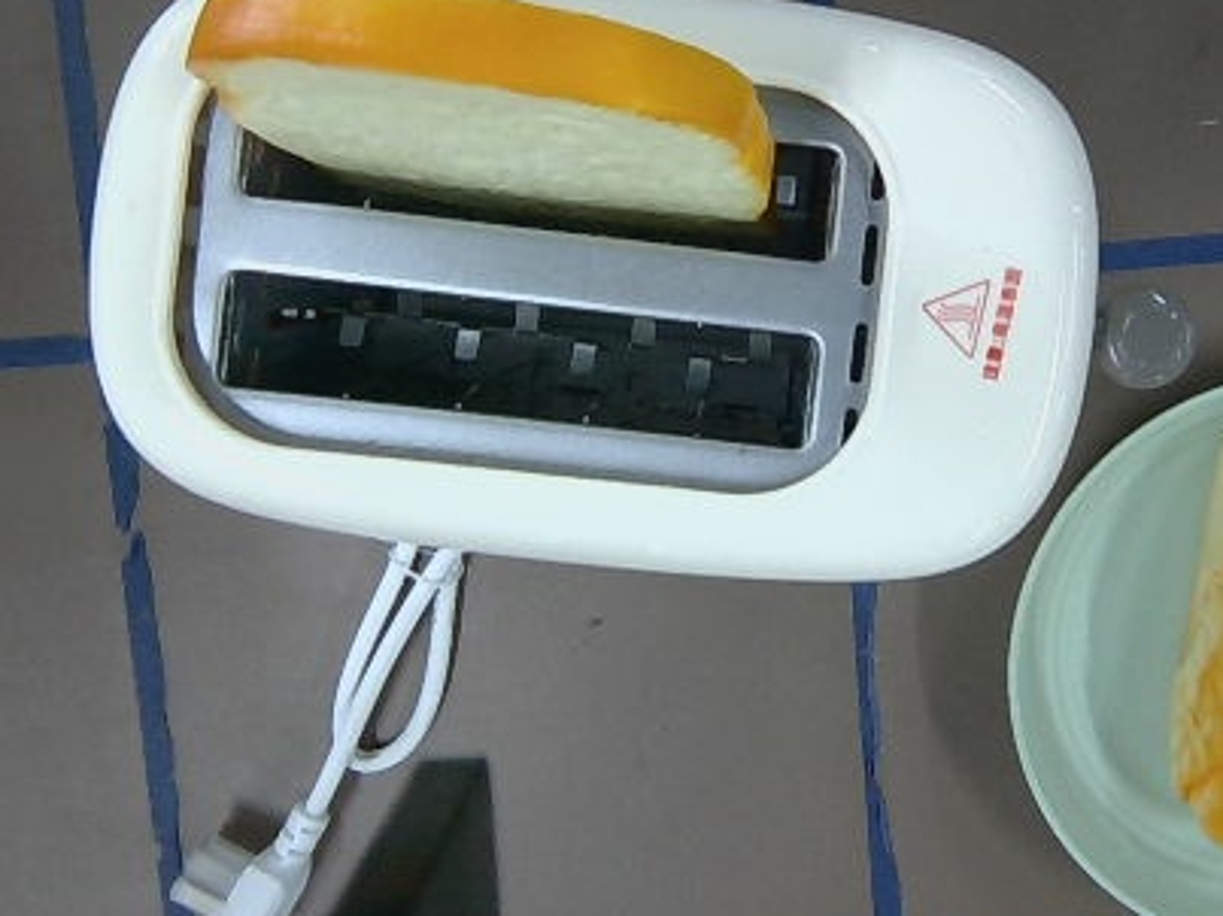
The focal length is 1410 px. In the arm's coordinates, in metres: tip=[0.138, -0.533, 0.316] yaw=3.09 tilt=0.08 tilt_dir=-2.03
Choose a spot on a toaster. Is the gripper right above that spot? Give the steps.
Toaster: at (833, 389)
Going straight down, the gripper lands at: (841, 509)
Gap right in the picture ≈ -0.001 m
Gap up in the picture ≈ 0.026 m
Picture right, in the arm's axes = (cos(yaw), sin(yaw)) = (cos(3.09), sin(3.09)) = (-0.999, 0.052)
Picture up, in the arm's axes = (-sin(yaw), cos(yaw)) = (-0.052, -0.999)
Move = gap right * picture right + gap up * picture up = -0.001 * (-0.999, 0.052) + 0.026 * (-0.052, -0.999) = (0.000, -0.026) m
Target = tip + move = (0.138, -0.533) + (0.000, -0.026) = (0.138, -0.559) m
Length of the move = sqrt(0.000^2 + (-0.026)^2) = 0.026 m
Lined up (within 0.02 m)? 0.026 >= 0.02, so no
